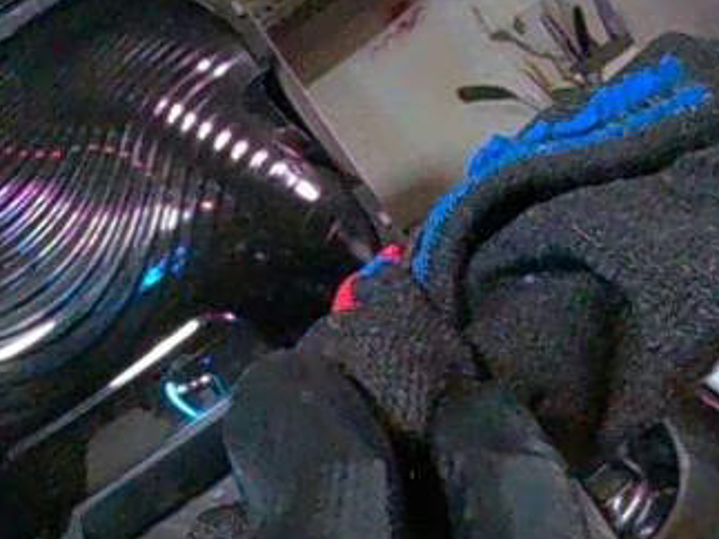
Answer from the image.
Estimate the camera's range to the surface at x=234, y=61. Answer: 66.3 cm.
Next: the surface at x=85, y=130 or the surface at x=675, y=43, which is closer to the camera? Answer: The surface at x=675, y=43.
The surface at x=686, y=292 or the surface at x=350, y=533: which one is farther away from the camera? Answer: The surface at x=686, y=292.
The surface at x=130, y=108 is how far from the camera? Answer: 64.3 cm.
I'm checking: the surface at x=74, y=206 further than 130 cm from the camera? (Y/N) Answer: N.
